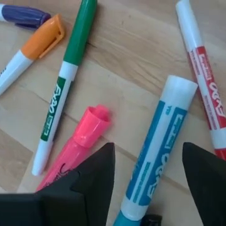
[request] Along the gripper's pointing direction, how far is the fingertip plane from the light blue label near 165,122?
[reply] 1.2 centimeters
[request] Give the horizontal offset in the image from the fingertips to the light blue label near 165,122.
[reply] right by 1.1 centimeters
